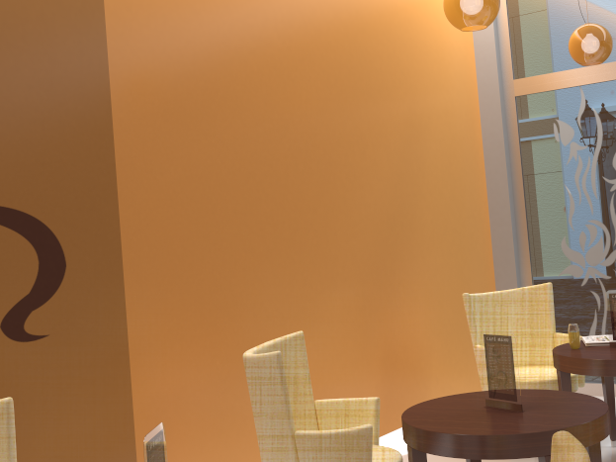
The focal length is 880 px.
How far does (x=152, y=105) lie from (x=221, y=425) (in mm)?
1731

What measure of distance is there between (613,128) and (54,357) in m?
4.78

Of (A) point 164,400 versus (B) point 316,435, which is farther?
(A) point 164,400

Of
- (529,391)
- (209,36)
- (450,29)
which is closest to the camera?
(529,391)

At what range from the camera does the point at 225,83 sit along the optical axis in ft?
16.2

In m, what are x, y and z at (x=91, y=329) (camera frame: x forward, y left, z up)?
(4.11, 1.00, -0.45)

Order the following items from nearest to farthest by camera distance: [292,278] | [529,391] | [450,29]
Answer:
[529,391] < [292,278] < [450,29]

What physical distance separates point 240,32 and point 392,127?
1648 millimetres

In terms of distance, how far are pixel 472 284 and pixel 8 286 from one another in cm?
423

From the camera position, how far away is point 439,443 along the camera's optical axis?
347cm

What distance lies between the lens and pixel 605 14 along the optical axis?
683 cm

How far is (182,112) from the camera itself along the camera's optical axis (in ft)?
15.3

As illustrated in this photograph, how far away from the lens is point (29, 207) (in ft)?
12.7

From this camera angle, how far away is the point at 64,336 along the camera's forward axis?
13.1 ft

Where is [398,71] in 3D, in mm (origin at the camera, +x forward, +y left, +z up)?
(6432, -674, 1180)

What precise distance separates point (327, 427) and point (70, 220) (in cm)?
158

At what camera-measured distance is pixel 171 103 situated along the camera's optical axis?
4.59 metres

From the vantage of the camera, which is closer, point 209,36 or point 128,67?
point 128,67

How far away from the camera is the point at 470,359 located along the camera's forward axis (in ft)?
23.0

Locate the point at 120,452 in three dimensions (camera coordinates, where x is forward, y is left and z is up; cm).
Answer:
(420, 88, -104)

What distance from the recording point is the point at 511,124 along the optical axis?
7.36 metres

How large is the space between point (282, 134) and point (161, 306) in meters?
1.41

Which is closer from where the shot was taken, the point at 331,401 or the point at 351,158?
the point at 331,401
